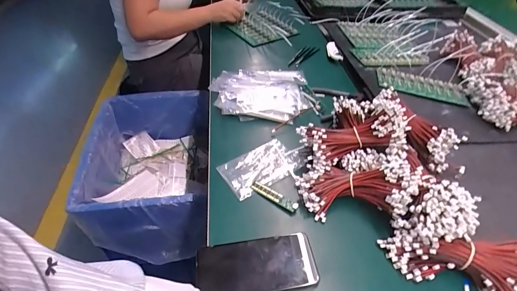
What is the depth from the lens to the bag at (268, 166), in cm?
50.8
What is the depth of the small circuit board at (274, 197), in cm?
45.8
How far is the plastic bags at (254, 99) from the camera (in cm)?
65.3
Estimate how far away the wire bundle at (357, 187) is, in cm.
44.0
